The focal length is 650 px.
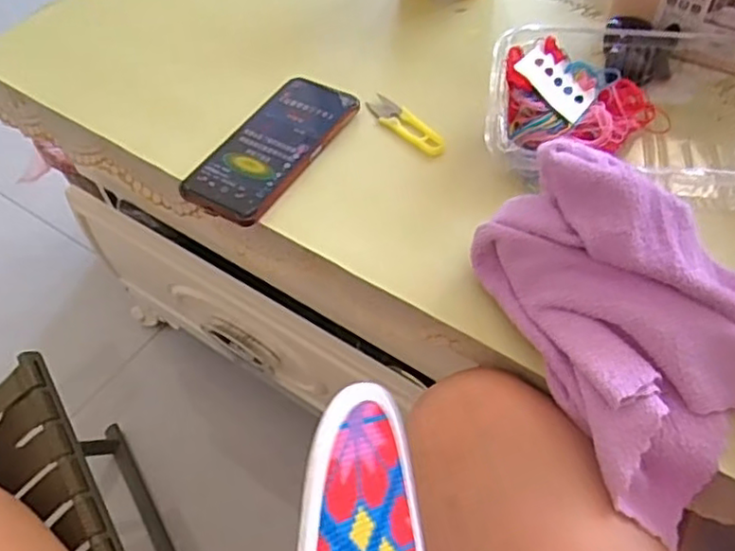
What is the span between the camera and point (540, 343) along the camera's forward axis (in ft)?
1.324

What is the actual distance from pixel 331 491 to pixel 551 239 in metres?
0.238

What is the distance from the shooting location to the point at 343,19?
67.4 centimetres

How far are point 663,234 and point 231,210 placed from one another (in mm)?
306

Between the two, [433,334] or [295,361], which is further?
[295,361]

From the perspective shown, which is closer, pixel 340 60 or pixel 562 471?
pixel 562 471

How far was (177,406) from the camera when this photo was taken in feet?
3.716

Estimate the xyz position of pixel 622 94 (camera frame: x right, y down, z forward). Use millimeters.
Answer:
(203, -144, 515)

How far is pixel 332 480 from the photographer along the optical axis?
23.5cm

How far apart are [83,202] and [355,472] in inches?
26.29

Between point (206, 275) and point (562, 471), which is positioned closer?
point (562, 471)

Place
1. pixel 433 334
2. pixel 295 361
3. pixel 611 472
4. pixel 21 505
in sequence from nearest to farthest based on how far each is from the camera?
pixel 611 472, pixel 433 334, pixel 21 505, pixel 295 361

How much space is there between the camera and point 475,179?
51.2cm

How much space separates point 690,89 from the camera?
0.561 meters

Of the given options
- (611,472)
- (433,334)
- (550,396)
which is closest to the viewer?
(611,472)

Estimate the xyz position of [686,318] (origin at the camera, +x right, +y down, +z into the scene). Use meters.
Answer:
(0.185, 0.025, 0.376)

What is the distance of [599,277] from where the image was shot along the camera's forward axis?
0.393 m

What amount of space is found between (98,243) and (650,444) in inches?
28.31

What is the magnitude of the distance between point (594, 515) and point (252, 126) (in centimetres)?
40.2

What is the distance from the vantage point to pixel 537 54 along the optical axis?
52.8cm

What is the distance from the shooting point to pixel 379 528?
0.843 feet

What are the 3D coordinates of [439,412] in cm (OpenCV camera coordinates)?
(4.5, 8.6, 40.5)

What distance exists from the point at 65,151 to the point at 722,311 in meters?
0.591
